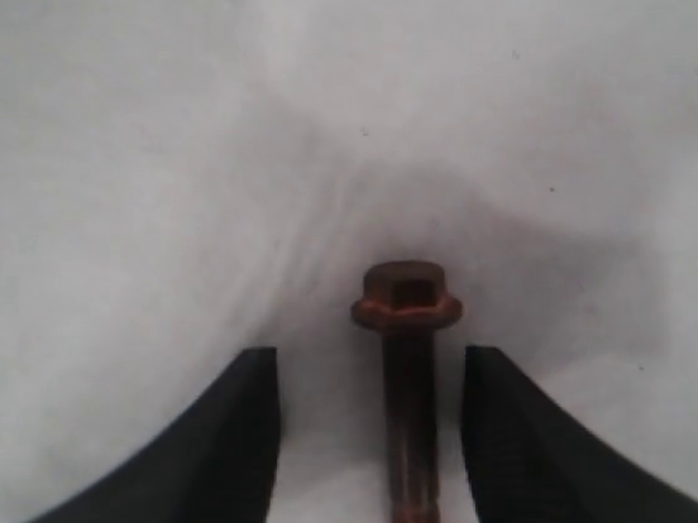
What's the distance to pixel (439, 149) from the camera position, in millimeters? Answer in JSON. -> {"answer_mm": 121}
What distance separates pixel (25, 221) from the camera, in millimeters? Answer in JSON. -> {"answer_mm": 118}
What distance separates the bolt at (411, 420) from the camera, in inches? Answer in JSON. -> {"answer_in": 4.6}
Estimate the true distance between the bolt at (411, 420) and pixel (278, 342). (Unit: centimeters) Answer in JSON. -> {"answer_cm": 3.0}
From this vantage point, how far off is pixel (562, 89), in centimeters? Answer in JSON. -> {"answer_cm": 12.0}
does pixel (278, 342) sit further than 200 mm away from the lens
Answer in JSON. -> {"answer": false}
